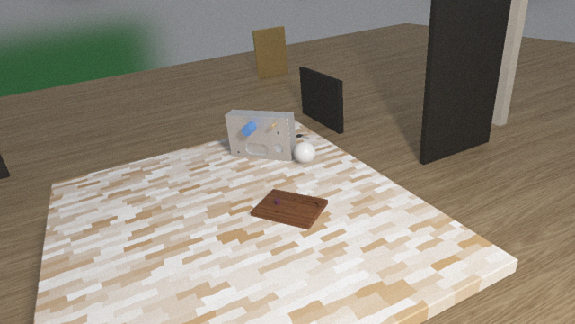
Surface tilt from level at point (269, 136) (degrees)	90 degrees
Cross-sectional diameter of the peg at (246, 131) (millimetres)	28mm
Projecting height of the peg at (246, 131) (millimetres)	34mm
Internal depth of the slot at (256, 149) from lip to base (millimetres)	6mm
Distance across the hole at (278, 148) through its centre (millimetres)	26mm
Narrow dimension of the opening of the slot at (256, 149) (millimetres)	33mm
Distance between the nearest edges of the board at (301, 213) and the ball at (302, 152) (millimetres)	135mm
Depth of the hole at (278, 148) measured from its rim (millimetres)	10mm
